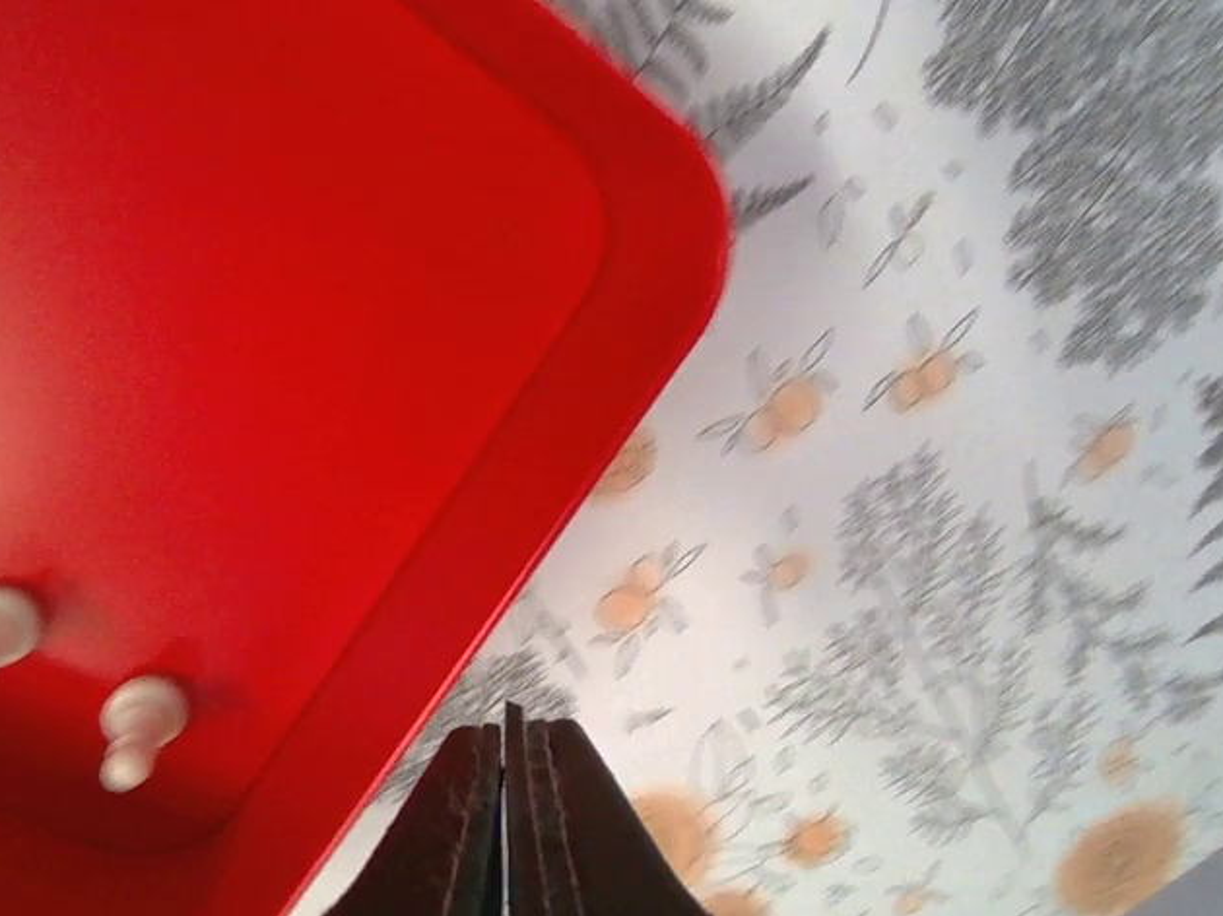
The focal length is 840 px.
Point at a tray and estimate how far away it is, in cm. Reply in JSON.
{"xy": [197, 295], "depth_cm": 15.3}
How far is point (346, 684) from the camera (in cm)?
17.0
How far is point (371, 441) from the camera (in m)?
0.168
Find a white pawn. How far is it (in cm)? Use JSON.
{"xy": [144, 709], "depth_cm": 17.1}
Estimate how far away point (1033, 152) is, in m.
0.184
